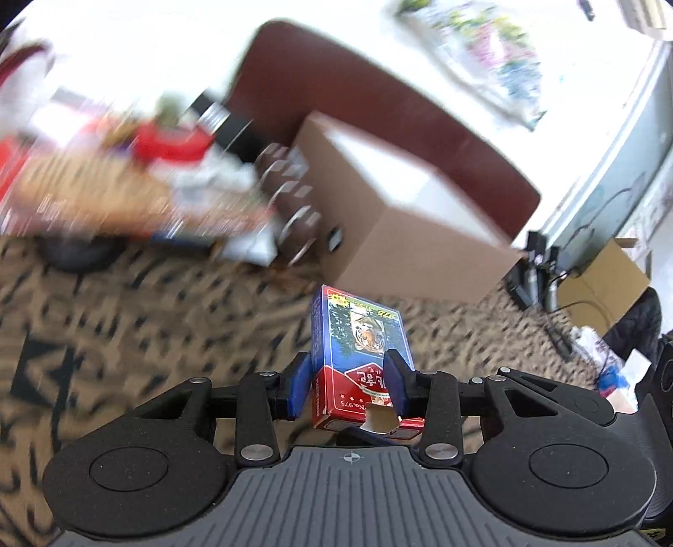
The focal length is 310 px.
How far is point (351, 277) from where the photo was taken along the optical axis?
320mm

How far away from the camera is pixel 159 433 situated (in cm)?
6.1

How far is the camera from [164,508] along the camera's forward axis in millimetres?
39

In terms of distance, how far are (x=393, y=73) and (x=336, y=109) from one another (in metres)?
0.115

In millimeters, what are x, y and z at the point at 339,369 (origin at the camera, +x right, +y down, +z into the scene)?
(-4, 38, 139)

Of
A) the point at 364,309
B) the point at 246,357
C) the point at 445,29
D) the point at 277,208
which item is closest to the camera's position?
the point at 364,309

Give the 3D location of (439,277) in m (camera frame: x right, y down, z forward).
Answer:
(0.114, -0.011, 0.384)

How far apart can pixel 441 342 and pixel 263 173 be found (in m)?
0.284

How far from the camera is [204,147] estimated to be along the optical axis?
0.233 m

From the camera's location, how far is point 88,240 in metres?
0.185

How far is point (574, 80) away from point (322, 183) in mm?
794

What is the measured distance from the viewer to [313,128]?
392 mm

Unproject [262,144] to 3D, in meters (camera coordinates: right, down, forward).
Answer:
(-0.103, -0.170, 0.341)

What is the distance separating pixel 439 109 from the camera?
49.7cm

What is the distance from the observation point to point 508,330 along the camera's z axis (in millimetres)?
497

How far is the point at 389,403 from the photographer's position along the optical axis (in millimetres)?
137

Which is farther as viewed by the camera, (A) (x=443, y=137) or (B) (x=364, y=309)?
(A) (x=443, y=137)

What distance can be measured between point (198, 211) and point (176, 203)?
0.018 metres

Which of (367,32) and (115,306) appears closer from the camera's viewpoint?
(115,306)

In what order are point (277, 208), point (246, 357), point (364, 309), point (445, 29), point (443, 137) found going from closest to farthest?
point (364, 309), point (246, 357), point (277, 208), point (445, 29), point (443, 137)

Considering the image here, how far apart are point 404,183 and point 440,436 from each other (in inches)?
22.48

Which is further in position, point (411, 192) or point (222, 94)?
point (411, 192)

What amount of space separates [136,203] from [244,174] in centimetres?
16.9
